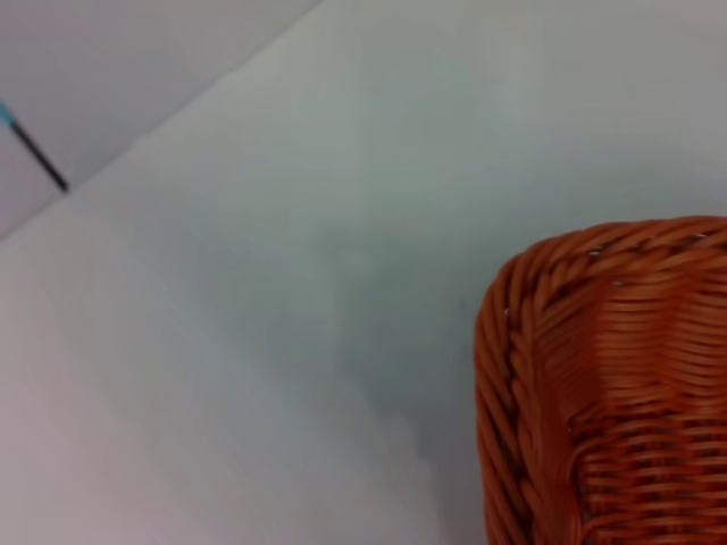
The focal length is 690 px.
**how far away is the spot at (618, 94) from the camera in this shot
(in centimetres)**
33.4

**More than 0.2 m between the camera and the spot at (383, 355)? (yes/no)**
Yes

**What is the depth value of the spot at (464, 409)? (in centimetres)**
28.1

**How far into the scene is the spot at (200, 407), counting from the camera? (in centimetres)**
28.5

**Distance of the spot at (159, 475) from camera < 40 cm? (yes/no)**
Yes

